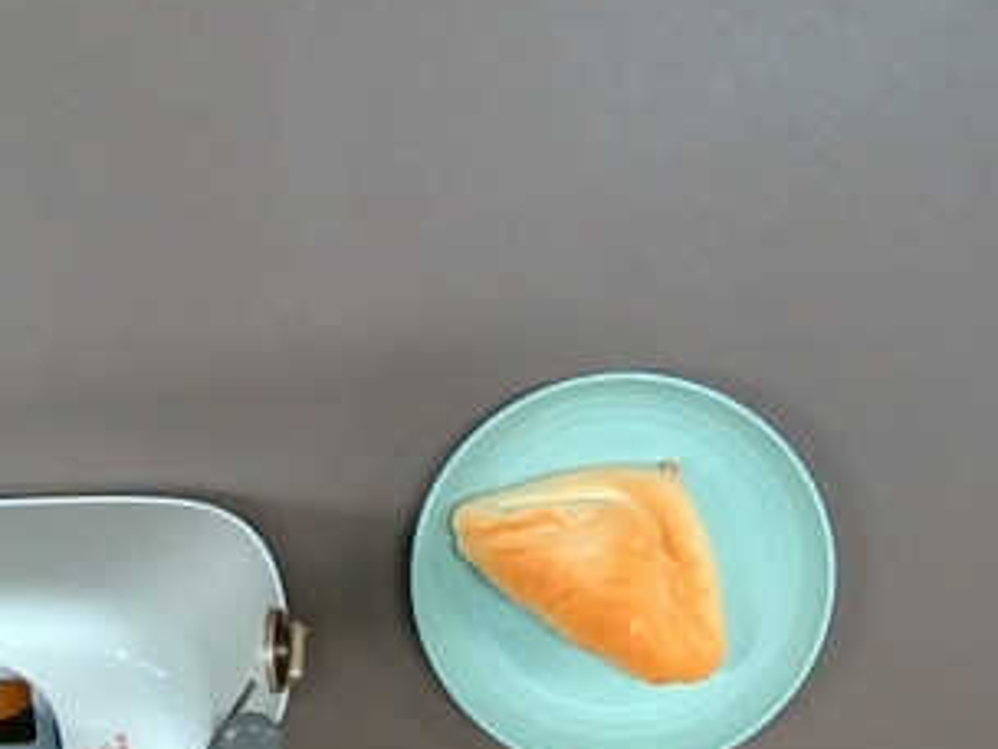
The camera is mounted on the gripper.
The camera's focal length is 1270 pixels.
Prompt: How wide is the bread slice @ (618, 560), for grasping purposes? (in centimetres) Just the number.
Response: 9.4

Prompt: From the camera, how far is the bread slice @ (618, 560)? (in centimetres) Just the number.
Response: 58.1

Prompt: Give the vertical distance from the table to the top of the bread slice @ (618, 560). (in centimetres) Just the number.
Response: 4.6

